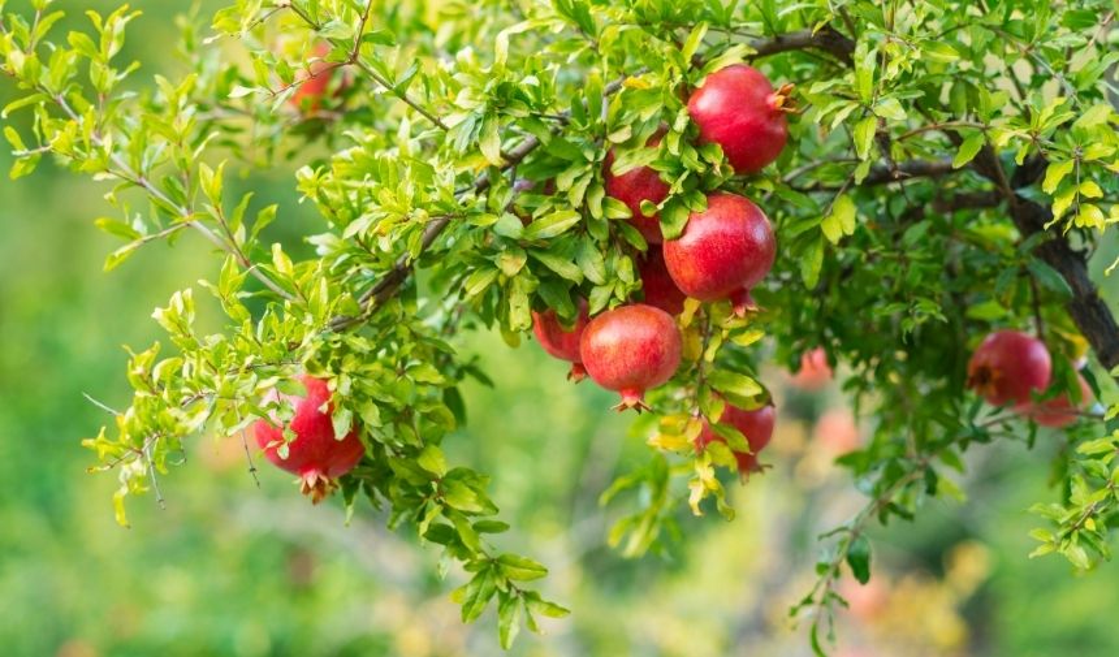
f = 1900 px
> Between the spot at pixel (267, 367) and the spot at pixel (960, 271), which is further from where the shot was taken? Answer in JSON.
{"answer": "spot at pixel (960, 271)"}
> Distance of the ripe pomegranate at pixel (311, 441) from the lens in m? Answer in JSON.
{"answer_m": 1.50}
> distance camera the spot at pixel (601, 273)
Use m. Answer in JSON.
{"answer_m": 1.48}
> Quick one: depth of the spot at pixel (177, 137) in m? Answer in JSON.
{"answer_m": 1.61}
